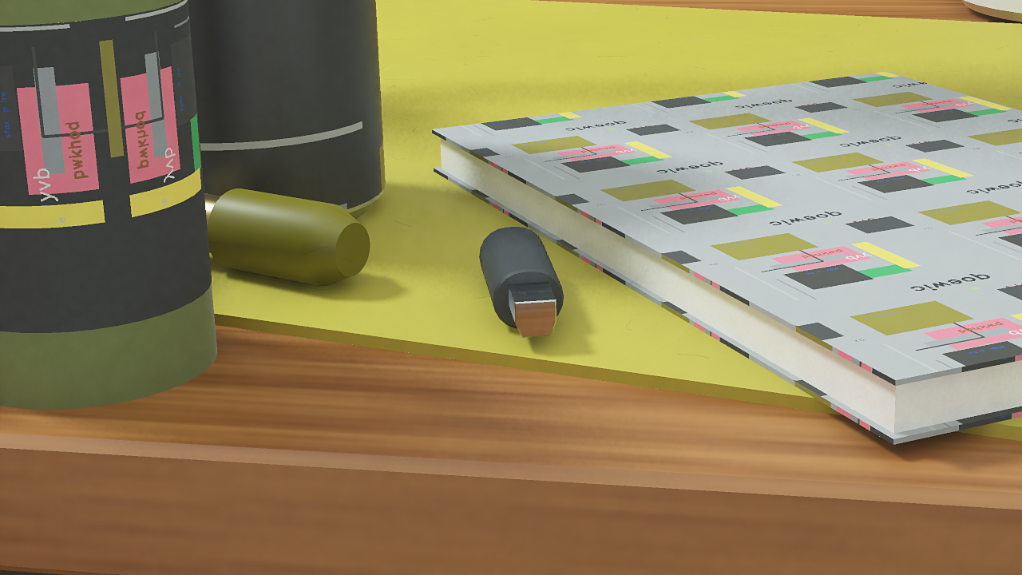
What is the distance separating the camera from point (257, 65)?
0.42 m

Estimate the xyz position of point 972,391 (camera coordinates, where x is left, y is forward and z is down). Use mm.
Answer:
(-78, 313, 18)

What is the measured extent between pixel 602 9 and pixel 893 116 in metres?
0.26

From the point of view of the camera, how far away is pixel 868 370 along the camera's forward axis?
1.017 feet

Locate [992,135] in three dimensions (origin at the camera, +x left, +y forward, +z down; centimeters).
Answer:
(-12.0, 46.1, -3.8)

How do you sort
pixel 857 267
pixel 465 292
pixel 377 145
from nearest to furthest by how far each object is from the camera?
pixel 857 267 → pixel 465 292 → pixel 377 145

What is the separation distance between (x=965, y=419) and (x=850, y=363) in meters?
0.02

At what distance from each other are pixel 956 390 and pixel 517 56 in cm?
35.1

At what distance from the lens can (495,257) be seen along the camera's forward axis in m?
0.38

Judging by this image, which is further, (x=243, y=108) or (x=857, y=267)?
(x=243, y=108)

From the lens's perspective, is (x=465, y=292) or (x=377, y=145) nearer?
(x=465, y=292)

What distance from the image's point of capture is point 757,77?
0.59 metres

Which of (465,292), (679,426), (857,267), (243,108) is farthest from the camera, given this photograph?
(243,108)

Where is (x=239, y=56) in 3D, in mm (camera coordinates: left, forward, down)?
(61, 415, -52)

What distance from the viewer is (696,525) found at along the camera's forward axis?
0.999ft

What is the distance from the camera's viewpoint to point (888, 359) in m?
0.31

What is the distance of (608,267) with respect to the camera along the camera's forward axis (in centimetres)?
40.1

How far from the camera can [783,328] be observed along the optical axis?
33.7cm

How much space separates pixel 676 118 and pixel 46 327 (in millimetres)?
208

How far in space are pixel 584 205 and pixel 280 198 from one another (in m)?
0.07

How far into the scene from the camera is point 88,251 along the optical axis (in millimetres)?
332

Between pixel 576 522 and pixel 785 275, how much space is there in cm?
7.7
